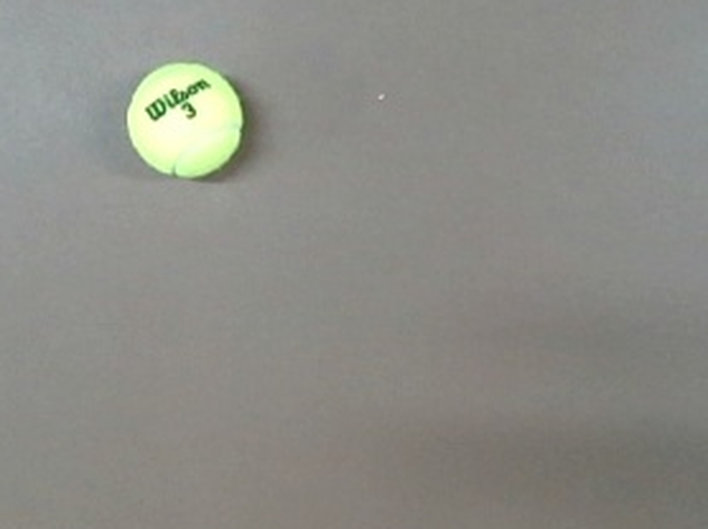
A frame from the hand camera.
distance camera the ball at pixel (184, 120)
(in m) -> 0.579 m
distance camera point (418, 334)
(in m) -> 0.653 m
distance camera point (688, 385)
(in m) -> 0.663 m
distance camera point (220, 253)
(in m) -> 0.644 m
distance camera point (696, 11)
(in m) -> 0.640 m
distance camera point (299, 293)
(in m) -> 0.648 m
